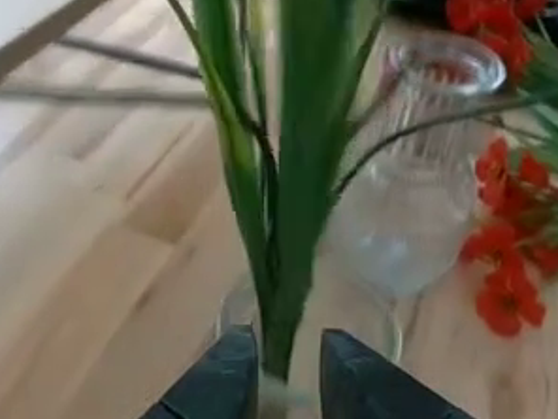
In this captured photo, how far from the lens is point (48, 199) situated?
38.9 cm

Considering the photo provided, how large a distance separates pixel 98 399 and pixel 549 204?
0.29 m

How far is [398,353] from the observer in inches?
12.73

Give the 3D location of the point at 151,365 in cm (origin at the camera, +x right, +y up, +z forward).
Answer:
(-6.5, -8.0, 30.4)

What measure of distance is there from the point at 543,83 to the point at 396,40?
135mm

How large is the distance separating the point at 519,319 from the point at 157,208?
0.740 feet

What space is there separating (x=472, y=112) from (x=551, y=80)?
0.29 metres

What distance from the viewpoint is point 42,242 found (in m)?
0.36

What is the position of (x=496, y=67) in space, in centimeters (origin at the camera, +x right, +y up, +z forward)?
(9.5, 6.2, 27.9)

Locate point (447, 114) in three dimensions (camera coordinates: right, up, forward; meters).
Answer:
(0.073, 0.041, 0.276)

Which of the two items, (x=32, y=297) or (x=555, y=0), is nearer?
(x=32, y=297)

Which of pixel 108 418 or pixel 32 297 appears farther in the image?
pixel 32 297

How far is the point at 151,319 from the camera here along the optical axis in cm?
32.6

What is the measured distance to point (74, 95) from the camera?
1.568 feet

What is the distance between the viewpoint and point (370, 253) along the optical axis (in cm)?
34.3

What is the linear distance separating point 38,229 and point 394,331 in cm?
22.1

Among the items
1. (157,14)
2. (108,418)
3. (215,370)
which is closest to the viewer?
(215,370)

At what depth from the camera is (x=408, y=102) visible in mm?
281

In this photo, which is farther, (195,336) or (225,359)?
(195,336)

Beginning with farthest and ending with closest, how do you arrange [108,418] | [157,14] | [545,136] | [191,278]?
1. [157,14]
2. [545,136]
3. [191,278]
4. [108,418]

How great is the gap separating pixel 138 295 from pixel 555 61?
1.351ft

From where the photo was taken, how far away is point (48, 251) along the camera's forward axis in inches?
14.00

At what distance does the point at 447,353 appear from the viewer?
0.33m
